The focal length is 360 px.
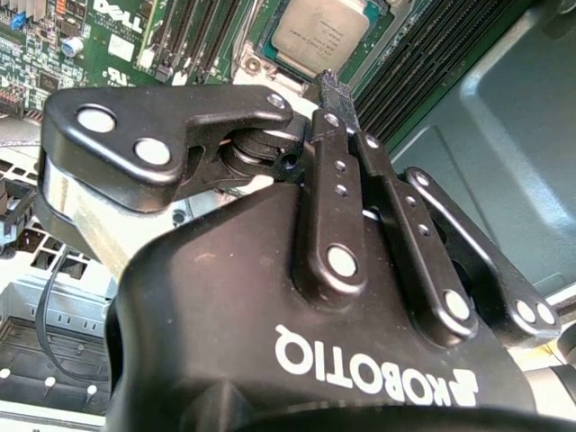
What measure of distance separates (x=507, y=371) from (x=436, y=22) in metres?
0.189

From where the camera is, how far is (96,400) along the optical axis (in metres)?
0.274

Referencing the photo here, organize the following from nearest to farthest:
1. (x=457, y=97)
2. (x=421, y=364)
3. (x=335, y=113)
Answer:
(x=421, y=364) < (x=335, y=113) < (x=457, y=97)

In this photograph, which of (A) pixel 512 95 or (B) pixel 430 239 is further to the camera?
(A) pixel 512 95

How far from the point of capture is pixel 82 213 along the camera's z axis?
0.235ft

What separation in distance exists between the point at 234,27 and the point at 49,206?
160mm

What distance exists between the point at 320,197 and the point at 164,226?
0.107 feet

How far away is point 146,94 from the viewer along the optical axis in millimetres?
80

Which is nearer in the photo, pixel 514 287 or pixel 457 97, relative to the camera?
pixel 514 287

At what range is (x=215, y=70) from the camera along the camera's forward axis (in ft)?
0.712

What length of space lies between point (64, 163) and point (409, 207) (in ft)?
0.249

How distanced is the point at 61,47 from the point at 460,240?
0.228m

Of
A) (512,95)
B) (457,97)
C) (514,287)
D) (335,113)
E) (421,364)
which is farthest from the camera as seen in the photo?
(457,97)

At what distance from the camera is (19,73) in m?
0.221

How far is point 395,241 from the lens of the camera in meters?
0.082

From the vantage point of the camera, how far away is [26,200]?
0.221 meters

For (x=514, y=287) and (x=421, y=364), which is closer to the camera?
(x=421, y=364)

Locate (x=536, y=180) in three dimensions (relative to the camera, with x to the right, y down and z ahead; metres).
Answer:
(0.109, -0.015, 0.155)

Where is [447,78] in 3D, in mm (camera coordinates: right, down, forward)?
(98, -83, 217)

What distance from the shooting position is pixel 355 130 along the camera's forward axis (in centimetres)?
11.8

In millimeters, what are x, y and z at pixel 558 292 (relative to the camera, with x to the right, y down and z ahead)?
(93, 27, 121)

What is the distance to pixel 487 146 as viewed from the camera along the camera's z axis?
0.601 ft

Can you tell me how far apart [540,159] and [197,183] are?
5.94 inches
